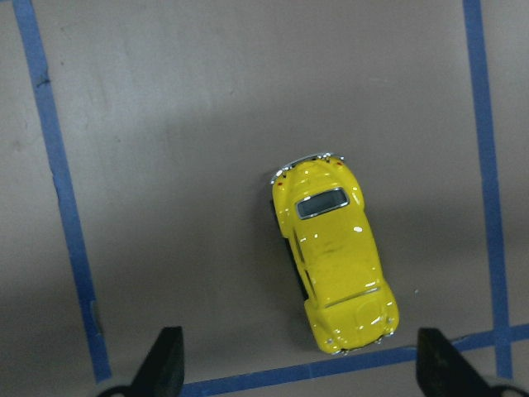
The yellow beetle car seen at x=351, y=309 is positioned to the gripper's right.
